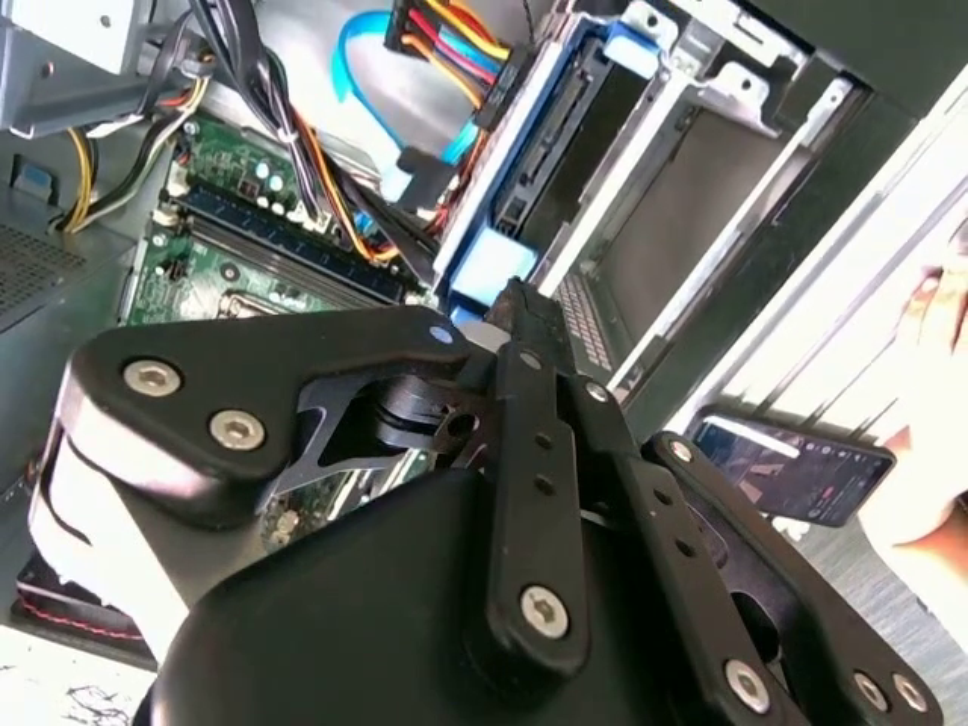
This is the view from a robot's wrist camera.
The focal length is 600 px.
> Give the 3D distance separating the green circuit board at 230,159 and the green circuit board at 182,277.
approximately 8.4 centimeters
